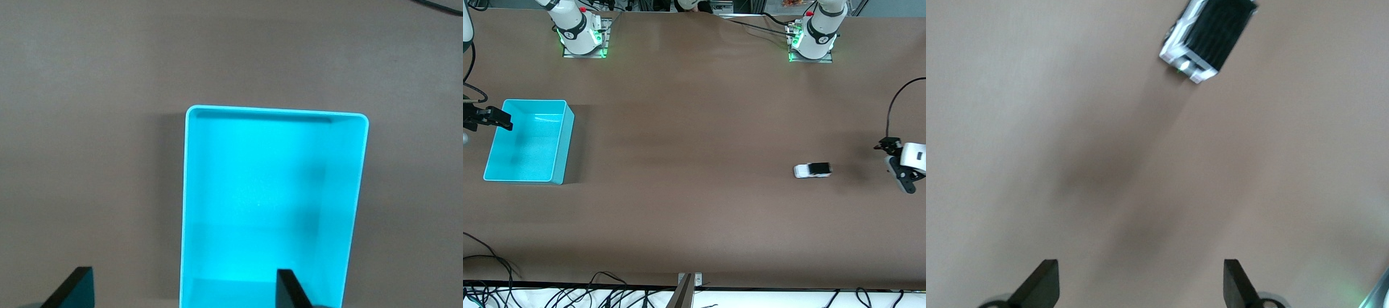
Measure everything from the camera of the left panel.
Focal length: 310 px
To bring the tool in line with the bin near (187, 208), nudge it left.
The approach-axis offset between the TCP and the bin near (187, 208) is 0.27 m.
